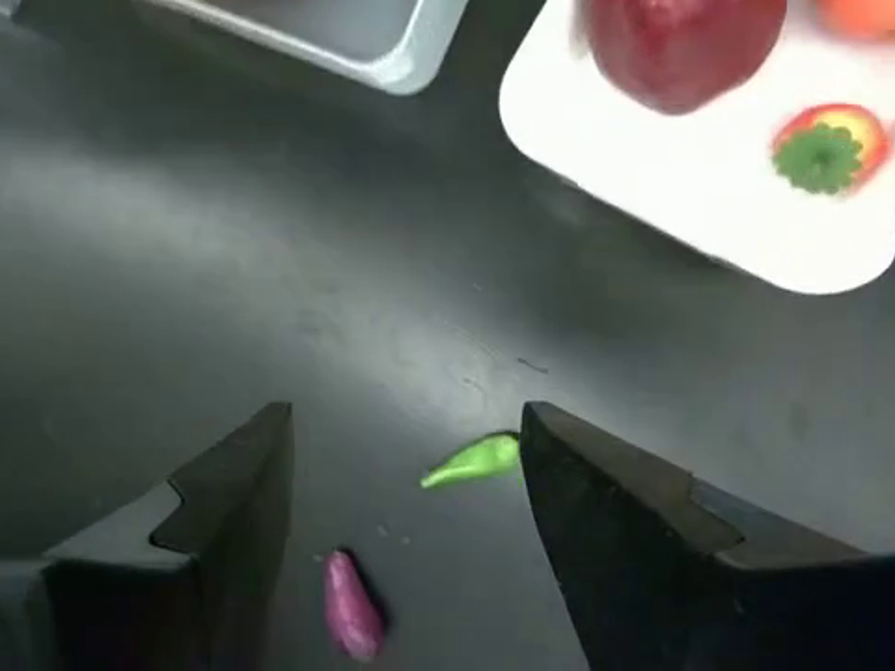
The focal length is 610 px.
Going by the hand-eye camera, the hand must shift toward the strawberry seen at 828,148 up.
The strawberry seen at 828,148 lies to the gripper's right.
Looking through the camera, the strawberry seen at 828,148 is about 0.23 m away.
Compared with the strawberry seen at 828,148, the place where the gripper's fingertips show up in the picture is lower.
